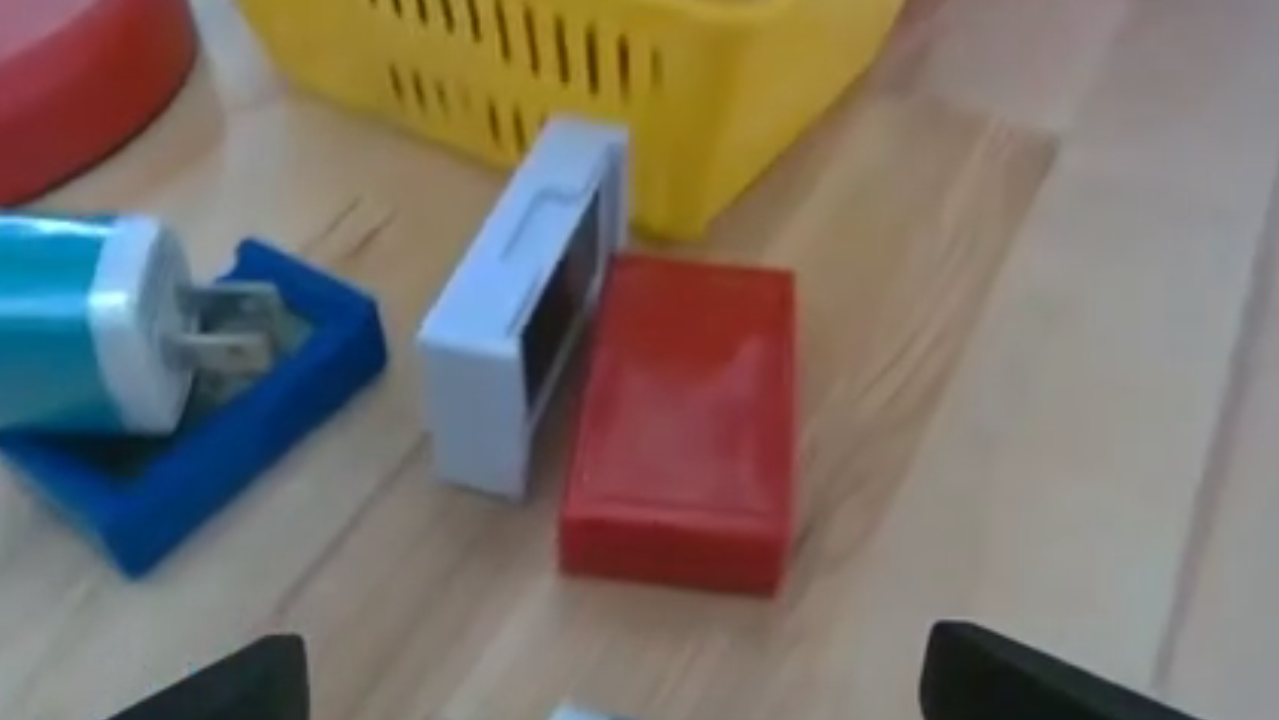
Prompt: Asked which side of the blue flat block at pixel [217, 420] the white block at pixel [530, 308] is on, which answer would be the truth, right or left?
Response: right

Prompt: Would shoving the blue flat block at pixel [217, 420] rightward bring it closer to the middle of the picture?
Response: yes

